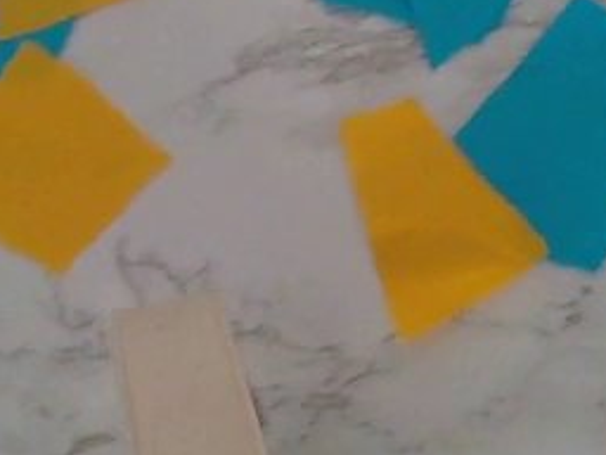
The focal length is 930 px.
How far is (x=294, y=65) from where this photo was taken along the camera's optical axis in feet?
1.051

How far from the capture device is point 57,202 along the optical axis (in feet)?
0.984

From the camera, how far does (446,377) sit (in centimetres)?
28.0

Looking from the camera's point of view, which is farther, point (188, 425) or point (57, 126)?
point (57, 126)

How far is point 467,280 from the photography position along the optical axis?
29.1cm

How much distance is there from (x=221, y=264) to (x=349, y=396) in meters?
0.057

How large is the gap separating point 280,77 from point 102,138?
0.208 feet

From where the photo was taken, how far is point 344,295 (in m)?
0.289

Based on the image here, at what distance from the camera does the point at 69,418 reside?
27.4 cm

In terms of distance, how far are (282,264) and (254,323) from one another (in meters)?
0.021

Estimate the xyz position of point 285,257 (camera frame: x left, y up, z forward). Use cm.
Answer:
(0.6, -0.9, 29.4)

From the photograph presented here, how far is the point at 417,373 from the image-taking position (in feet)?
0.920

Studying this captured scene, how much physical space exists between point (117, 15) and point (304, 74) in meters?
0.070

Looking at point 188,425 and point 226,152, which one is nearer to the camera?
point 188,425

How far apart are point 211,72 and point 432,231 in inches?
3.65

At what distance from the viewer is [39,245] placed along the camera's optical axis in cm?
29.5

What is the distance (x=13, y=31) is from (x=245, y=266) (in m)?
0.121

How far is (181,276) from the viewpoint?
0.291 m

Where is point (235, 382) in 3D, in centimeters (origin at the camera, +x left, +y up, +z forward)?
(1.2, -2.7, 16.4)

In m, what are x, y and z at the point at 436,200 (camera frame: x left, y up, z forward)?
(-0.042, 0.009, 0.301)
